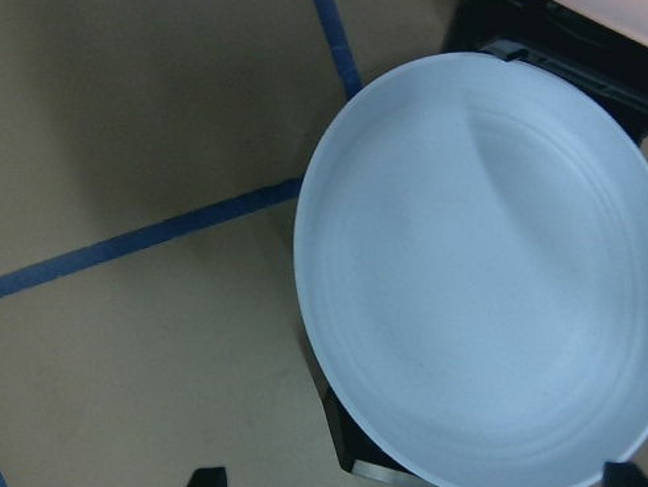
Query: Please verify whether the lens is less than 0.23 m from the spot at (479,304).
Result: no
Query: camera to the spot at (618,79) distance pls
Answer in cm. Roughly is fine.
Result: about 27 cm
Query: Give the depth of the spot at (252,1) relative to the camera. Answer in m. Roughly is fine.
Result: about 0.30 m
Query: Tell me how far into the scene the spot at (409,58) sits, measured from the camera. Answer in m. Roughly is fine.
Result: about 0.31 m
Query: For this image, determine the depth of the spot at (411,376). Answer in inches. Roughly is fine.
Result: about 11 in
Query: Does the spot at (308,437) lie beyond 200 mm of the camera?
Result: yes
